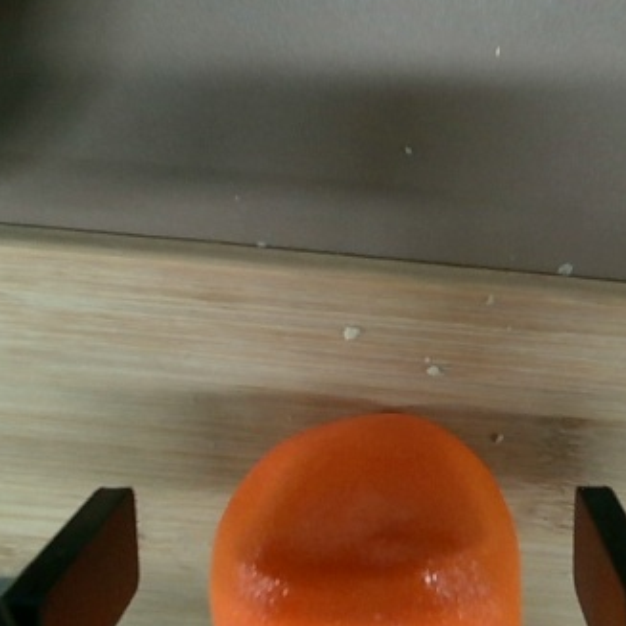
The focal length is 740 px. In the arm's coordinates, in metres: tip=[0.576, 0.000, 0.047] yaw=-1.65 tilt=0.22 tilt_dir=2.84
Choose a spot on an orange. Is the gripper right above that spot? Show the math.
Orange: at (366, 548)
Where the gripper would land: (357, 503)
Gap right in the picture ≈ 0.004 m
Gap up in the picture ≈ -0.001 m
Picture right, in the arm's axes = (cos(yaw), sin(yaw)) = (cos(-1.65), sin(-1.65)) = (-0.079, -0.997)
Picture up, in the arm's axes = (-sin(yaw), cos(yaw)) = (0.997, -0.079)
Move = gap right · picture right + gap up · picture up = 0.004 · (-0.079, -0.997) + (-0.001) · (0.997, -0.079) = (-0.001, -0.004) m
Goal = tip + move = (0.576, 0.000) + (-0.001, -0.004) = (0.575, -0.004) m
Length of the move = √((-0.001)² + (-0.004)²) = 0.004 m
Lined up (within 0.02 m)? 0.004 < 0.02, so yes
